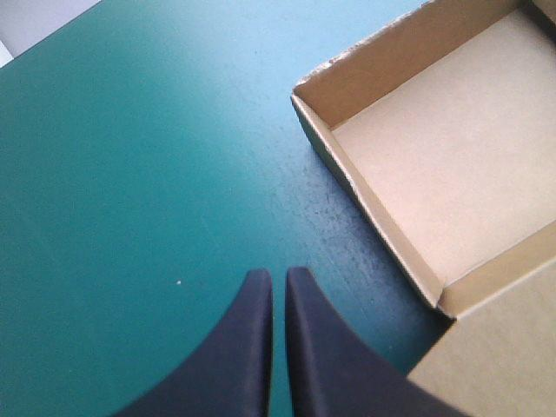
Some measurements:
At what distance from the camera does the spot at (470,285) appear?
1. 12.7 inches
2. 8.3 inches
1

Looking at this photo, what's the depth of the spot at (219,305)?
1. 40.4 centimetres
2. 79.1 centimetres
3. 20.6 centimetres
1

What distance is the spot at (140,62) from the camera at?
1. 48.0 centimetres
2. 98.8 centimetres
1

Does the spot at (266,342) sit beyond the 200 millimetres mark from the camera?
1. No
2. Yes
1

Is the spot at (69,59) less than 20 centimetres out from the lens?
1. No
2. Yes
1

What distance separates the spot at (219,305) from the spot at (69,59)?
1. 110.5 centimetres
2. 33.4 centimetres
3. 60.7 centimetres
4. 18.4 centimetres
2

